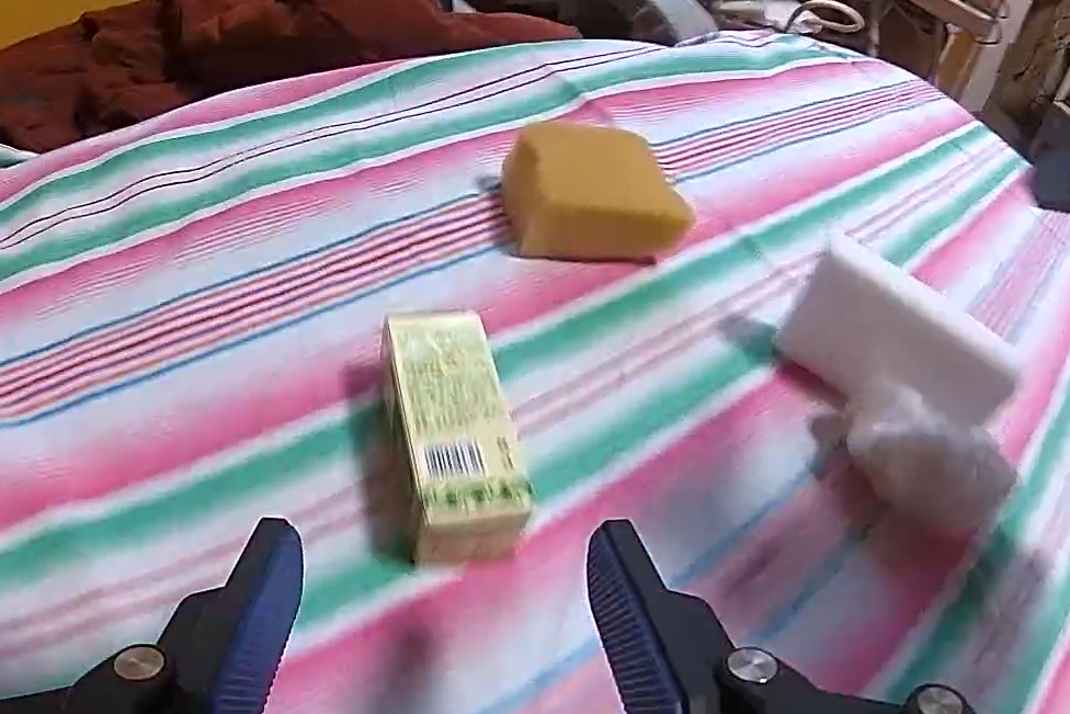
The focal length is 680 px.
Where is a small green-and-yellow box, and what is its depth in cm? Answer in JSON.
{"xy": [456, 438], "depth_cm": 18.4}
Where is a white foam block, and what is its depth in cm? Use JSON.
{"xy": [895, 344], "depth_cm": 21.0}
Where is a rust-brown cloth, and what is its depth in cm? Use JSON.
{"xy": [240, 26], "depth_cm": 41.5}
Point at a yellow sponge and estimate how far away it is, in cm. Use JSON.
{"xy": [593, 193], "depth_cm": 25.8}
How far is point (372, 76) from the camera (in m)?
0.347
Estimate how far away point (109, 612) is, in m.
0.166
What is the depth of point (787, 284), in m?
0.283
